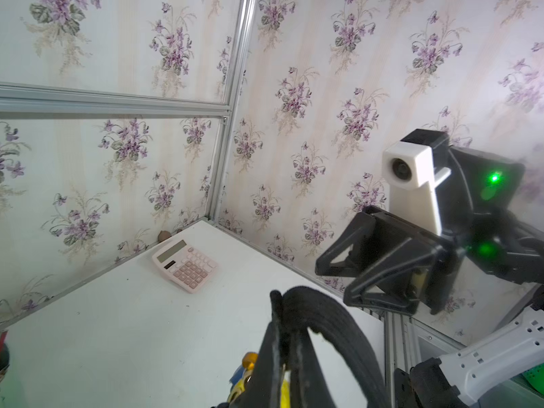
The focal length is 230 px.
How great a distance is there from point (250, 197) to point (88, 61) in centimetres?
56.0

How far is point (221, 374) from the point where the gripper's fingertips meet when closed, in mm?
466

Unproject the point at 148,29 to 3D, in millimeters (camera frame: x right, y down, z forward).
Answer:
(-259, -346, 500)

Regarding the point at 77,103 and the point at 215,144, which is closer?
the point at 77,103

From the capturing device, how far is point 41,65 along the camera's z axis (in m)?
0.391

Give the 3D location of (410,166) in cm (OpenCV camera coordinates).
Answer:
(11.0, -2.8, 17.2)

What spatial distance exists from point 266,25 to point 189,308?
0.779m

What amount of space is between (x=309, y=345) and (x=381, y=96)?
0.708 meters

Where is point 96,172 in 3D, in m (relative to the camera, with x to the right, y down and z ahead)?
(-0.380, -0.064, 0.528)

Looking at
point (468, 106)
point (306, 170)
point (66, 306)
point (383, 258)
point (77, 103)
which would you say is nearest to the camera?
point (383, 258)

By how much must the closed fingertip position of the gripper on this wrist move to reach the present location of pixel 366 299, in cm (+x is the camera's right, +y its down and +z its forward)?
(7.5, 2.8, 9.7)

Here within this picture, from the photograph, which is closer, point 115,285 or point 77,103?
point 77,103

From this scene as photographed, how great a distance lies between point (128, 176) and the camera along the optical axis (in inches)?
23.57

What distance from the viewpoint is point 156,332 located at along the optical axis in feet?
1.646

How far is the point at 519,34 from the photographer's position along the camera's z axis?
1.551 feet

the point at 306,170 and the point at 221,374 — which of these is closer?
the point at 221,374

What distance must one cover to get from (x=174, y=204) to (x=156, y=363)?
1.441ft

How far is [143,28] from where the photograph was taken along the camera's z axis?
0.492m

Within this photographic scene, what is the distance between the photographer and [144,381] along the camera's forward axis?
0.427 m

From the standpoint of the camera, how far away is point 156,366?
45.2 cm

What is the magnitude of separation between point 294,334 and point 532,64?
2.576 ft

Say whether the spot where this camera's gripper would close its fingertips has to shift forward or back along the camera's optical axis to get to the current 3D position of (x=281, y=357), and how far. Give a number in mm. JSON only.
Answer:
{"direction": "back", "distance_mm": 23}

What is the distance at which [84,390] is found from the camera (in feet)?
1.311

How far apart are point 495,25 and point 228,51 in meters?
0.694

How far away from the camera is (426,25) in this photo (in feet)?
1.785

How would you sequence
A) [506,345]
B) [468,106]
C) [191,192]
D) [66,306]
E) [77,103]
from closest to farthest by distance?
1. [506,345]
2. [77,103]
3. [66,306]
4. [468,106]
5. [191,192]

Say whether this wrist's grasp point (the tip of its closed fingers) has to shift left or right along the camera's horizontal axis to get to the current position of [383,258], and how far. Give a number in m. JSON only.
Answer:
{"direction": "right", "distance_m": 0.088}
